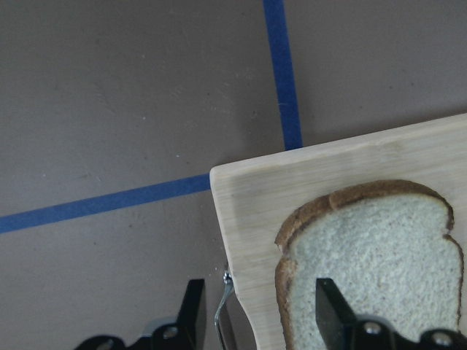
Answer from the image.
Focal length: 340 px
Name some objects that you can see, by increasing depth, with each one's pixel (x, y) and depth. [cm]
1. wooden cutting board: [252, 197], 18.0 cm
2. white bread slice: [387, 246], 18.2 cm

